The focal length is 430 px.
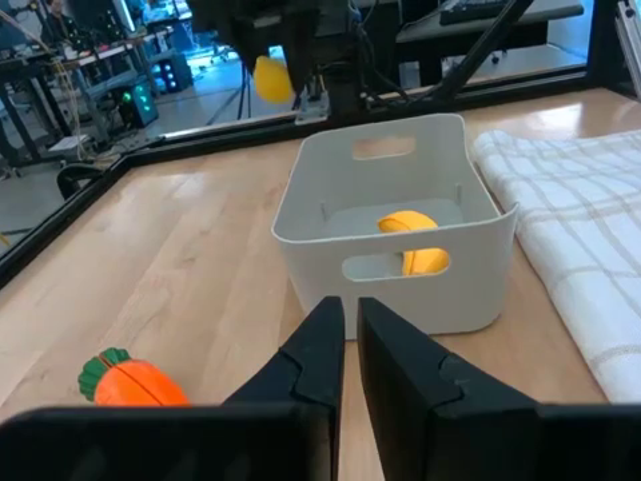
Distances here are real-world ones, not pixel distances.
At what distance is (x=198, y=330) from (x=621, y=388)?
0.262m

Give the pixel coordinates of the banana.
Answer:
(409, 223)

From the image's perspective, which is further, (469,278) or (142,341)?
(142,341)

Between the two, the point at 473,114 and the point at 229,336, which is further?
the point at 473,114

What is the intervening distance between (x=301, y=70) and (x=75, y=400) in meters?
0.353

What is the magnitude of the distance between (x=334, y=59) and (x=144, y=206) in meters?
0.328

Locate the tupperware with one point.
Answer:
(323, 229)

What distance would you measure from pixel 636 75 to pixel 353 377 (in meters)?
0.550

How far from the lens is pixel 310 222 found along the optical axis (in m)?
0.371

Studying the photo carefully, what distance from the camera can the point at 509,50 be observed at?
88.0cm

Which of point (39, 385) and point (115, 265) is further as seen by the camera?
point (115, 265)

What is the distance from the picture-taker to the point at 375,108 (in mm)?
665

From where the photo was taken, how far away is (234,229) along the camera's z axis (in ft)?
1.496

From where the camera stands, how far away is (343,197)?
0.424 meters

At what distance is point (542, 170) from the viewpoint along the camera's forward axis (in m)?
0.392

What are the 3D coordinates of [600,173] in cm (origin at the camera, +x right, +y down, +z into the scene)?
(24.0, -5.8, 37.2)

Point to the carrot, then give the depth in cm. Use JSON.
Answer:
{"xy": [134, 382], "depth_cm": 23.8}

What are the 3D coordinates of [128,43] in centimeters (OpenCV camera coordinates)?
(-178.4, -183.2, 397.9)

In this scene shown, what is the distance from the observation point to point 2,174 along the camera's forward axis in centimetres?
382.3

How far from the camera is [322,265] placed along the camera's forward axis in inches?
9.60
